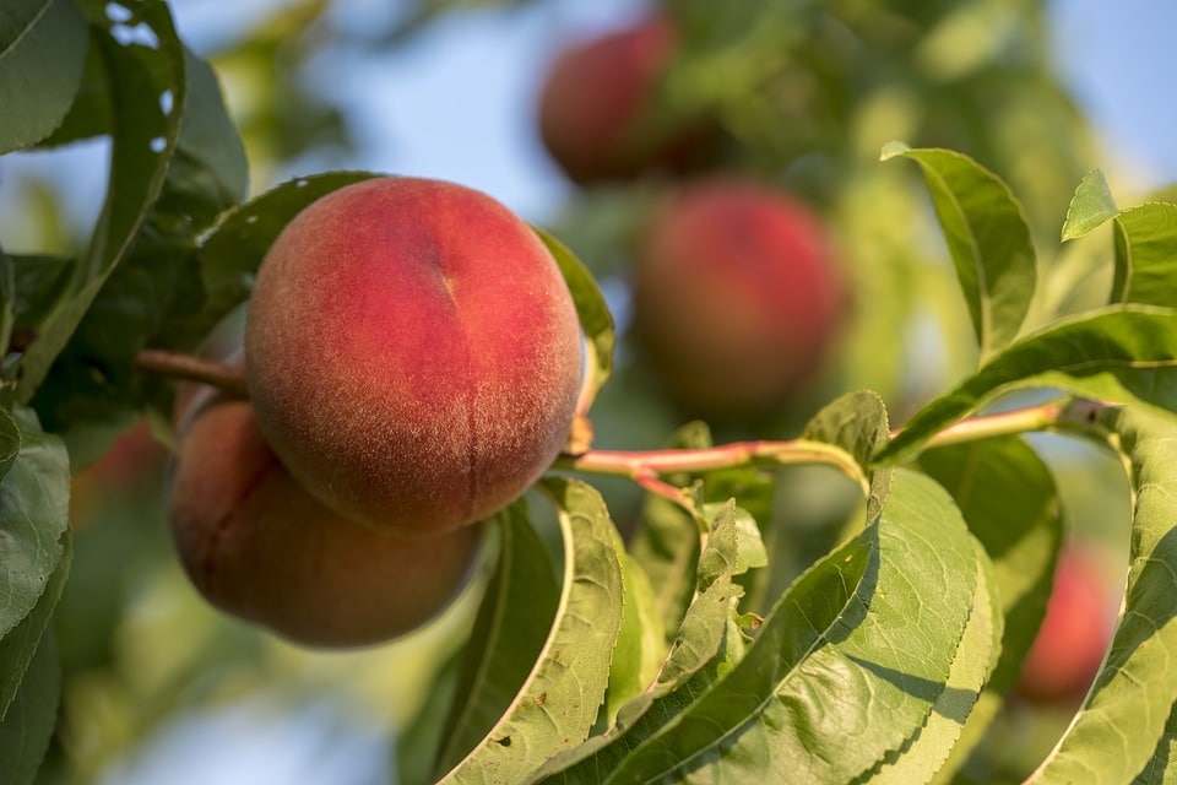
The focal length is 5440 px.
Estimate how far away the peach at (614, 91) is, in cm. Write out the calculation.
Endpoints: (564, 174), (710, 125)
Physical size: about 5.8 cm
Size in pixels = sqrt((710 - 564)^2 + (174 - 125)^2) = 154 px
Depth = focal length * physical size / size in pixels = 5440 * 5.8 / 154 = 204.9 cm
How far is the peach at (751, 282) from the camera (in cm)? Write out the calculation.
Endpoints: (739, 179), (739, 412)
Physical size: about 7.8 cm
Size in pixels = 412 - 179 = 233 px
Depth = focal length * physical size / size in pixels = 5440 * 7.8 / 233 = 182.1 cm
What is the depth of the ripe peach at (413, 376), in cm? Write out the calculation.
Endpoints: (413, 178), (413, 532)
Physical size: about 7.3 cm
Size in pixels = 532 - 178 = 354 px
Depth = focal length * physical size / size in pixels = 5440 * 7.3 / 354 = 112.2 cm
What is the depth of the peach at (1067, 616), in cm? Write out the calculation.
Endpoints: (1088, 552), (1036, 702)
Physical size: about 5.4 cm
Size in pixels = sqrt((1088 - 1036)^2 + (702 - 552)^2) = 159 px
Depth = focal length * physical size / size in pixels = 5440 * 5.4 / 159 = 184.8 cm
